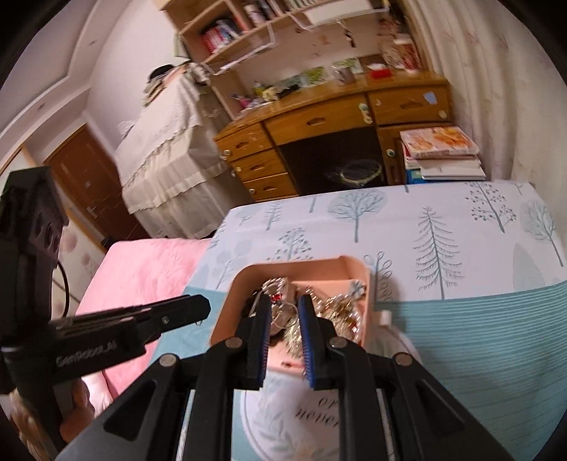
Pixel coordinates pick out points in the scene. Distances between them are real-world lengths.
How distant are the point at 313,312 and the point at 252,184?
125.0 centimetres

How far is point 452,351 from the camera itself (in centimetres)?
14.6

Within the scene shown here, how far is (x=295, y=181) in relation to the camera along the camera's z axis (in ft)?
3.82

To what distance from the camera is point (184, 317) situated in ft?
0.41

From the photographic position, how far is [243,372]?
6.8cm

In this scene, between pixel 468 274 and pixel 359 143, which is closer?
pixel 468 274

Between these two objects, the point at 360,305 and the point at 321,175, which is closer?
the point at 360,305

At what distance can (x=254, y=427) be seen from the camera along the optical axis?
0.590 ft

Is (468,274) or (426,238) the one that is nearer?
(468,274)

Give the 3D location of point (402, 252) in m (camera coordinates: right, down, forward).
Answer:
(0.150, 0.010, 0.247)

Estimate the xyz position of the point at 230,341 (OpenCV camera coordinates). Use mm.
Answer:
(-21, 39, 79)

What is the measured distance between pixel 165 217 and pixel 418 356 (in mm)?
1955

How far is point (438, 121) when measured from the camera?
1.938 feet

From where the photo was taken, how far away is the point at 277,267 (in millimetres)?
274

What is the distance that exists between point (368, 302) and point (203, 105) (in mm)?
1387

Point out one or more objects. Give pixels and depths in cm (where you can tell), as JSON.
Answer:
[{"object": "red stone", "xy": [276, 298]}, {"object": "tray", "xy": [301, 264], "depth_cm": 25.6}]

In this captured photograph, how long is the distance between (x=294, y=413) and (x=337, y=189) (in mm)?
1200

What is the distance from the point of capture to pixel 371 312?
0.628 ft
